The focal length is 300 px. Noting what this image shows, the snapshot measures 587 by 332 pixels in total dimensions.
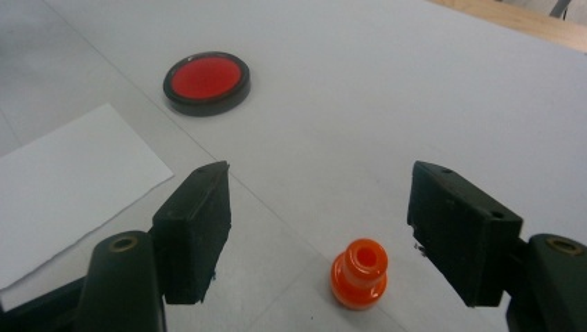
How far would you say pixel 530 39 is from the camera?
274 millimetres

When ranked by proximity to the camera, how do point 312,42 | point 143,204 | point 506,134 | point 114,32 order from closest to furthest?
point 143,204, point 506,134, point 312,42, point 114,32

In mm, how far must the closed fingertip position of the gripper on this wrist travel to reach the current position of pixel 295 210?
68

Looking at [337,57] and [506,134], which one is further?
[337,57]

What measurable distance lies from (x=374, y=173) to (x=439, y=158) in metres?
0.046

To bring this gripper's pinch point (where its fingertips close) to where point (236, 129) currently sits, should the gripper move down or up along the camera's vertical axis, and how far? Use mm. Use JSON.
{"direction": "up", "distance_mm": 36}

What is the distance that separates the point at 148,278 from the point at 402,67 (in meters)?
0.257

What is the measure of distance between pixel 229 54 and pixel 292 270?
18.8 cm

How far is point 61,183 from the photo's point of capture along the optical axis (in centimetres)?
19.7

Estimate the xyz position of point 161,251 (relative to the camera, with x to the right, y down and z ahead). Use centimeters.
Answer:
(-3.1, 2.0, 7.0)

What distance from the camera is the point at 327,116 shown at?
0.734ft

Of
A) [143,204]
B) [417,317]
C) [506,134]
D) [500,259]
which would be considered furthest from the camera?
[506,134]

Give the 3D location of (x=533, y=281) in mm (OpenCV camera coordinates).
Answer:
(50, 24, 61)

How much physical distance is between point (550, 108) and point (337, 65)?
163 mm

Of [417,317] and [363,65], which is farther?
[363,65]

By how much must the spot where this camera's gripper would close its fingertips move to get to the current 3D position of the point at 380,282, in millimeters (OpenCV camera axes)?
(30, 44, 21)

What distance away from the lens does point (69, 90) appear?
25.6 cm

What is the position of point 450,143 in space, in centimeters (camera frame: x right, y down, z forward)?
(10.8, -1.6, 20.3)

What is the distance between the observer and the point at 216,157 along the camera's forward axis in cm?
20.5

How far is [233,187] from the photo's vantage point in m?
0.189

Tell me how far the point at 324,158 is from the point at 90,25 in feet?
1.006

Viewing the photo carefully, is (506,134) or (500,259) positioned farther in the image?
(506,134)

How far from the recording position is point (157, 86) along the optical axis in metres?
0.255

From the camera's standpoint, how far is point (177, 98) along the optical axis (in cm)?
22.5

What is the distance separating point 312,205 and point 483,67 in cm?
19.9

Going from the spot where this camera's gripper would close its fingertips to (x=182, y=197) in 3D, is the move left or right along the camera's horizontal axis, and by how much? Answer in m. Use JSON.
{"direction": "left", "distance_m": 0.038}

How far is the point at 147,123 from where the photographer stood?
8.96 inches
